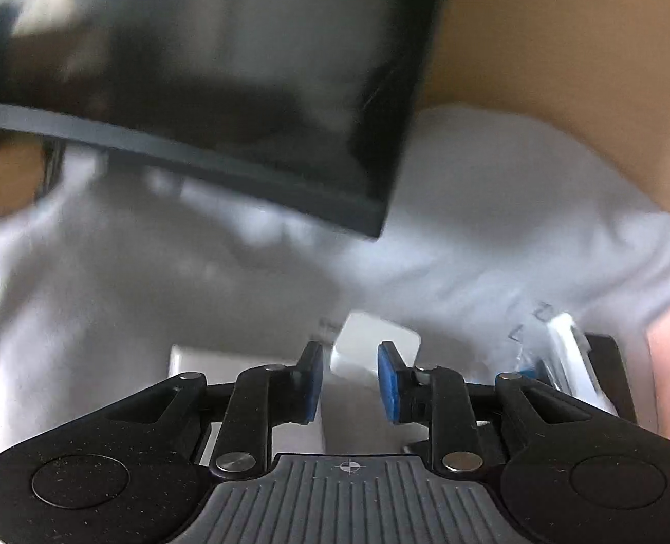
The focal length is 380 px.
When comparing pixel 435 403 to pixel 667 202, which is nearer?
pixel 435 403

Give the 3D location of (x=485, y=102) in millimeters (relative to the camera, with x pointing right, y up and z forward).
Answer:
(108, 123, 244)

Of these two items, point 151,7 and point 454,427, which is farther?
point 151,7

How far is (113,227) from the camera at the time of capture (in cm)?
17.9

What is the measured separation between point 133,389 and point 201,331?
0.047 meters

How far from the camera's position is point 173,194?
0.756 ft

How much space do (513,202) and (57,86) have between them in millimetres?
283

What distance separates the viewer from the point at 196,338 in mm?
182

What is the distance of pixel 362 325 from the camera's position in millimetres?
213

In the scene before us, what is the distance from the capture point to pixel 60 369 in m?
0.133

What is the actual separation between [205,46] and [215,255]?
11.2 cm

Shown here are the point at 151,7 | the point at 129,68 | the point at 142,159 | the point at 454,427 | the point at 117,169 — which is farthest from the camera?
the point at 117,169

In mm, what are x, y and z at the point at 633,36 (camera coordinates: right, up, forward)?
(206, 163, 166)

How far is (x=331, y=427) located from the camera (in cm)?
18.1

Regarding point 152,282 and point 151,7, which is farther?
point 152,282

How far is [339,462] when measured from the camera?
0.204ft

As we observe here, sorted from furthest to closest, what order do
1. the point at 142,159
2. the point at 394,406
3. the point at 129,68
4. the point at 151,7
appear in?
1. the point at 142,159
2. the point at 129,68
3. the point at 151,7
4. the point at 394,406

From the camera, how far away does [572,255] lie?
215mm

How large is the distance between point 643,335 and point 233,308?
1.056 ft

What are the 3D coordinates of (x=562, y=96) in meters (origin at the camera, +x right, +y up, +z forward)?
(0.164, 0.127, 0.221)

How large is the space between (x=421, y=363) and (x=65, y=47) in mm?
278

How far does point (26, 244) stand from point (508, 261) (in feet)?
0.905

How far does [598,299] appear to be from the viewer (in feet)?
0.778
